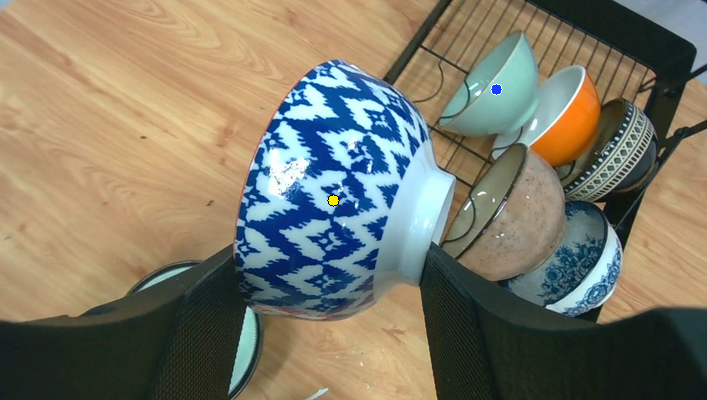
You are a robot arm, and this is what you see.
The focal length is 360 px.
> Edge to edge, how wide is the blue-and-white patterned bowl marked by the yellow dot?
Something like 6.7 centimeters.
